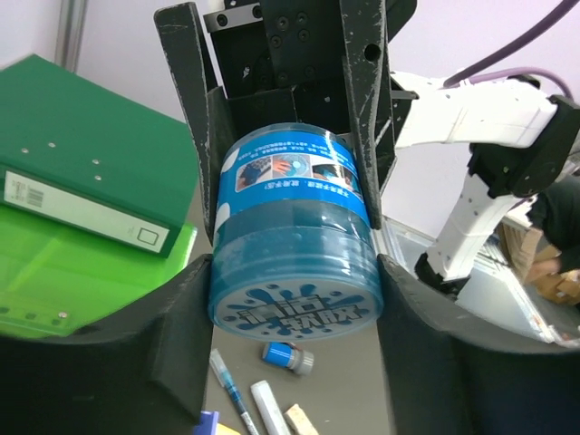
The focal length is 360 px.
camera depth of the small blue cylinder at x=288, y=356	18 inches
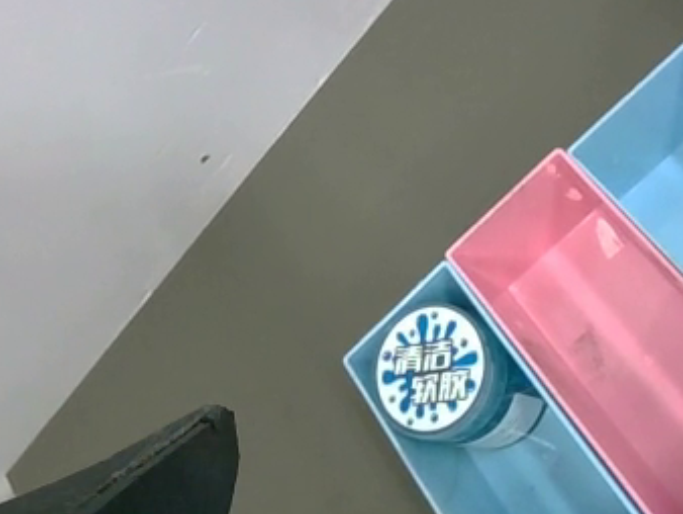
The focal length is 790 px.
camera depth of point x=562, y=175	15 inches
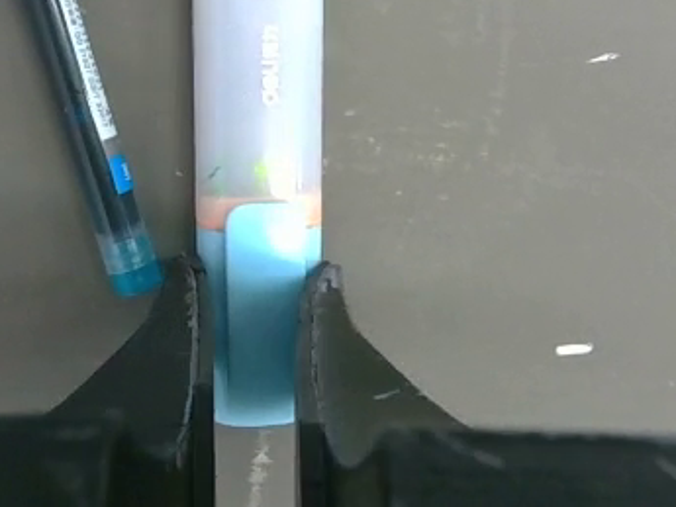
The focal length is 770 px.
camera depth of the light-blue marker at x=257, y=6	5 inches
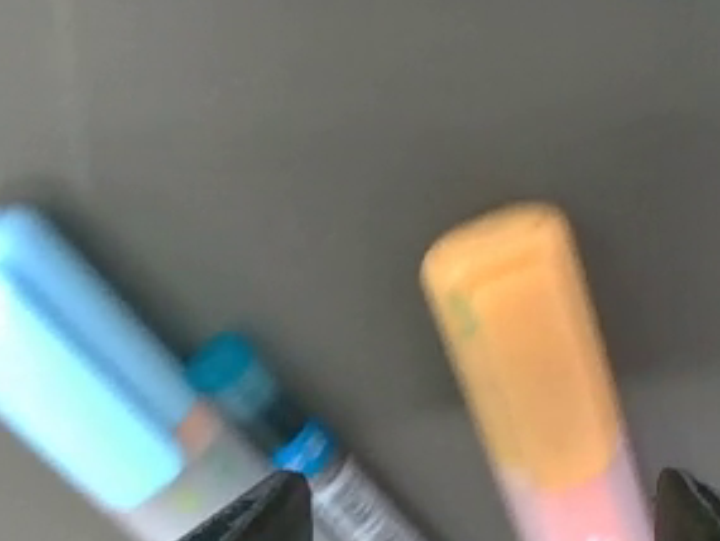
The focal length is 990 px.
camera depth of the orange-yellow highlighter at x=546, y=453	6 inches
